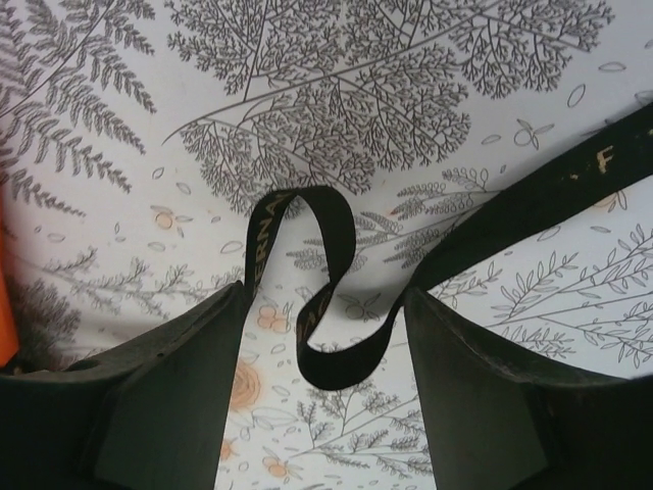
How far would the fingers have to move in a straight line to touch the black ribbon at pixel x=613, y=160? Report lengths in centimetres.
11.3

